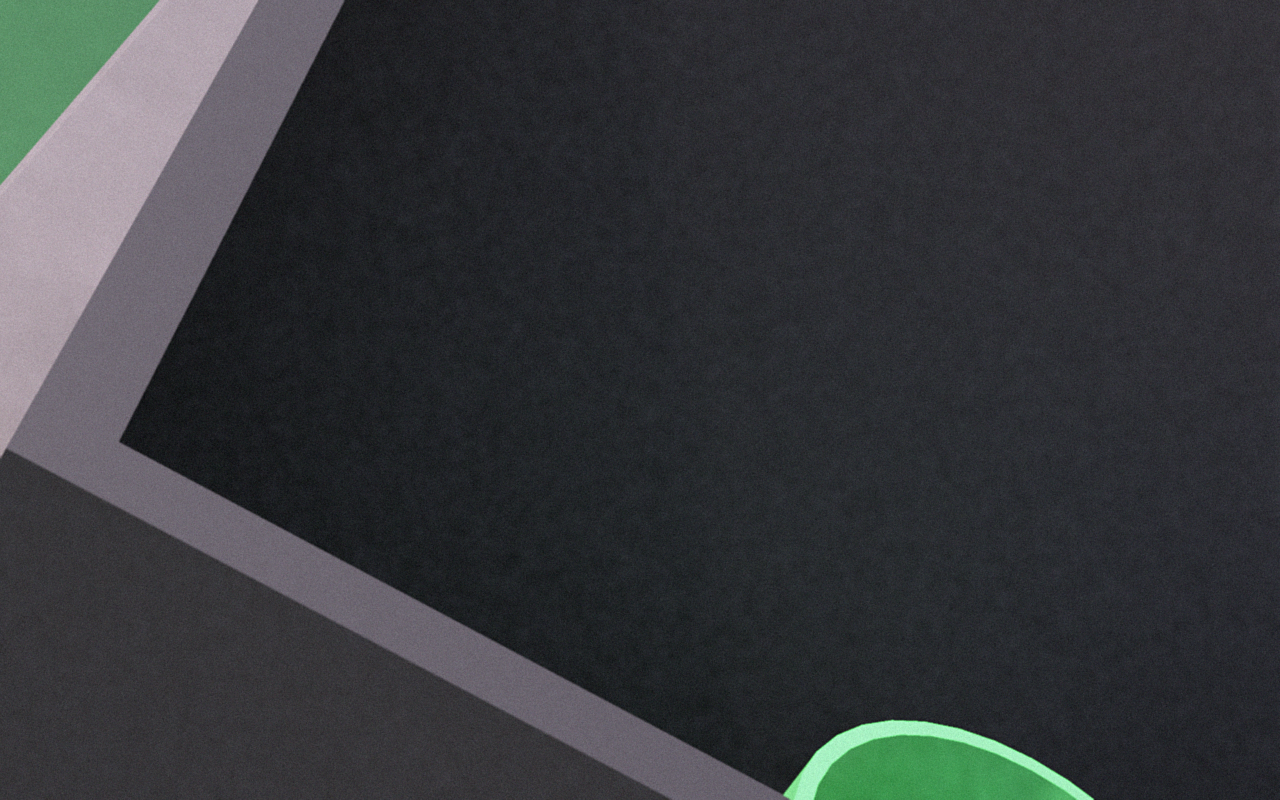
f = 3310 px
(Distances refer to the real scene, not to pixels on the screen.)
The vector from the point at 911,426 to the point at 276,358 has a length of twelve centimetres.
The distance of the point at 63,45 from the point at 574,654 is about one hundred seventy-five centimetres.
The image puts the point at 911,426 at a depth of sixty-three centimetres.
The distance from the camera to the point at 598,322 is sixty-three centimetres.
The depth of the point at 666,330 is sixty-three centimetres.
From where the picture was taken, the point at 63,45 is about two hundred thirty-six centimetres away.
The depth of the point at 271,347 is sixty-five centimetres.
